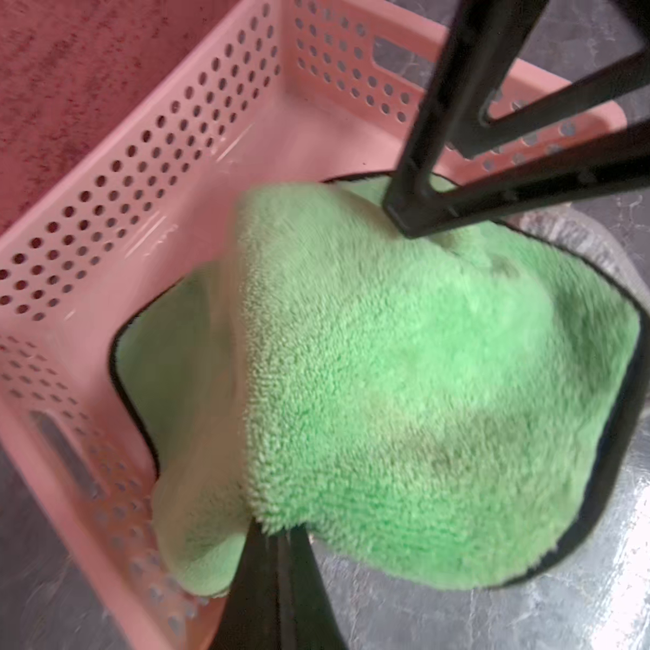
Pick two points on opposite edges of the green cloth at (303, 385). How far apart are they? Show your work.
Actual size ≈ 27.7 cm
Edge pixels: (125, 390), (623, 377)
Apparent size = sqrt((623 - 125)^2 + (390 - 377)^2) = 498 px
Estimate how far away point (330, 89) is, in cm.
32.2
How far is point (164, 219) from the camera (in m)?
0.314
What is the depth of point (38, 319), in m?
0.290
